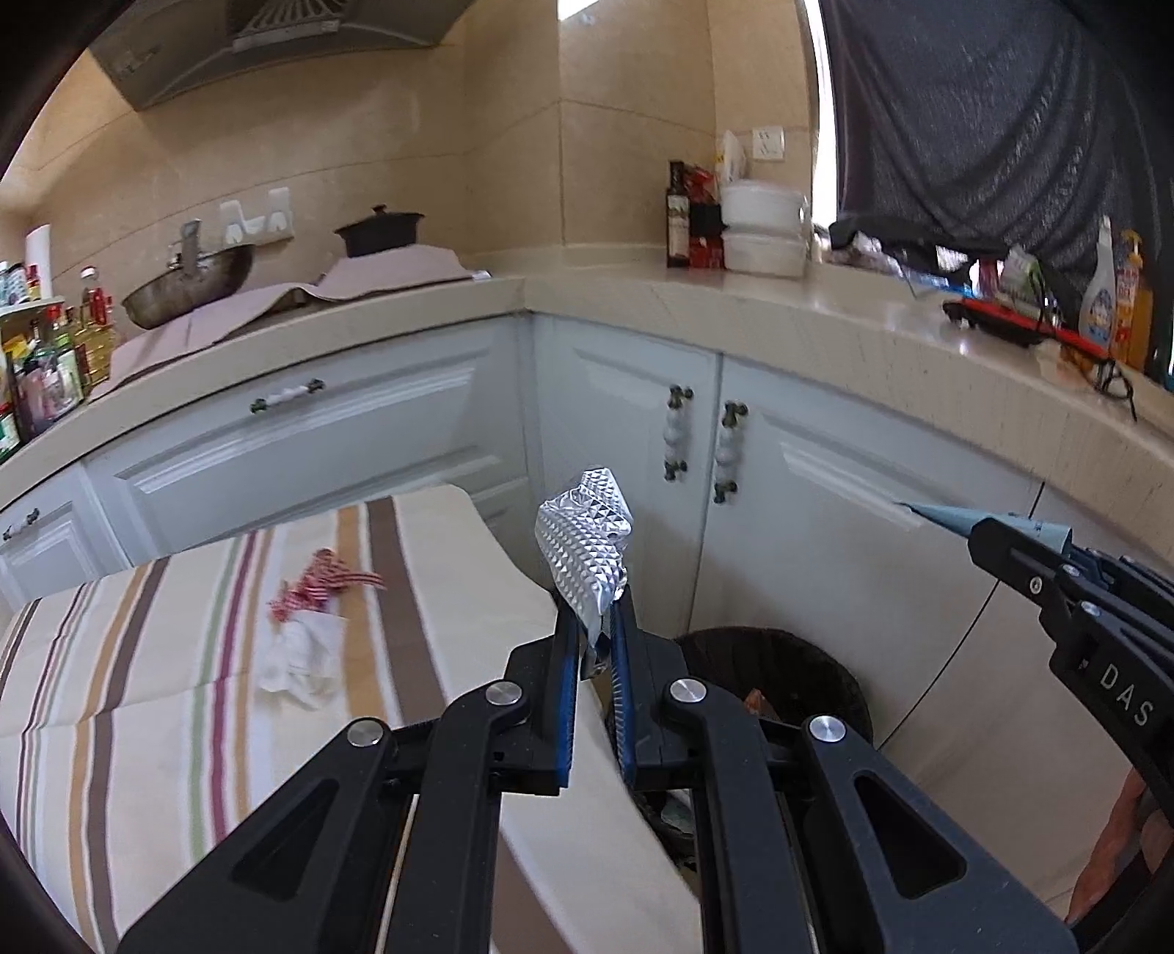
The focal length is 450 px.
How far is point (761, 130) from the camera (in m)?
0.723
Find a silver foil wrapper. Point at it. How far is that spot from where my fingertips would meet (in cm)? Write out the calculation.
Where the fingertips would meet: pixel (592, 610), depth ~ 13.1 cm
Silver foil wrapper: pixel (585, 528), depth ~ 13.0 cm
Ahead = object depth - fingertip depth = 13.0 - 13.1 = -0.1 cm
Right of the fingertips ~ -0.2 cm
Down from the fingertips ~ -2.5 cm
Total distance = sqrt(ahead**2 + right**2 + down**2) = sqrt((-0.1)**2 + (-0.2)**2 + (-2.5)**2) = 2.5 cm
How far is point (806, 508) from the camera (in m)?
0.419
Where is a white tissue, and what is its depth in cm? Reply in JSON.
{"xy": [303, 657], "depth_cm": 21.9}
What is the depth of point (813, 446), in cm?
39.3
